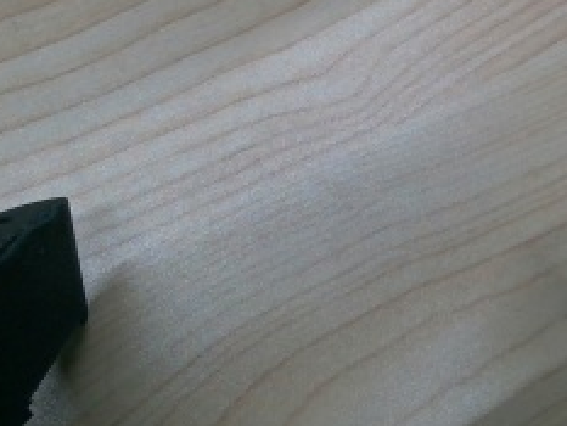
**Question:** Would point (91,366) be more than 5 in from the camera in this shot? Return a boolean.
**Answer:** false

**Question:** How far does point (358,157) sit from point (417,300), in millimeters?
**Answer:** Somewhere around 32 mm.

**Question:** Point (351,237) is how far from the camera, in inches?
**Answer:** 4.1 in from the camera.

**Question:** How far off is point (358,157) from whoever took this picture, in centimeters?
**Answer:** It's roughly 11.0 cm from the lens.

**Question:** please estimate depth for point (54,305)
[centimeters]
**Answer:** Maybe 7.9 cm.

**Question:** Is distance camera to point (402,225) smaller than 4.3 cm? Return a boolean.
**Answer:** false

